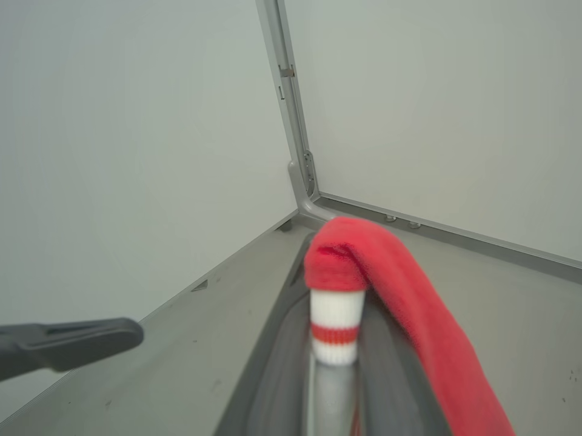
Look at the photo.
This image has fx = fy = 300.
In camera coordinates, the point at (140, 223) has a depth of 0.68 m.
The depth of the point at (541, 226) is 0.62 m.
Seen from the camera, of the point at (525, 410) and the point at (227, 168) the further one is the point at (227, 168).
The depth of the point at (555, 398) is 0.46 m.
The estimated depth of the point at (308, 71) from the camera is 0.86 m.
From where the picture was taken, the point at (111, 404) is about 0.67 m away.
